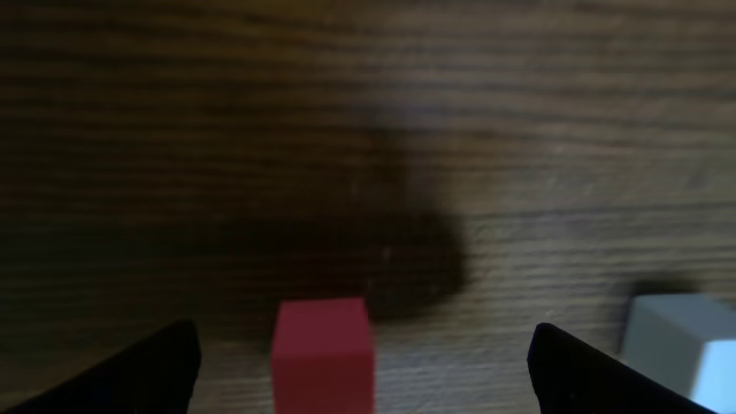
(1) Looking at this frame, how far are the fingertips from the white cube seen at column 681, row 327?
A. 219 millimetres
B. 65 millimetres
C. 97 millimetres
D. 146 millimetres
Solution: C
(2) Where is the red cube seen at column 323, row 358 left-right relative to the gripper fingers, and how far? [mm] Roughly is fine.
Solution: 8 millimetres left
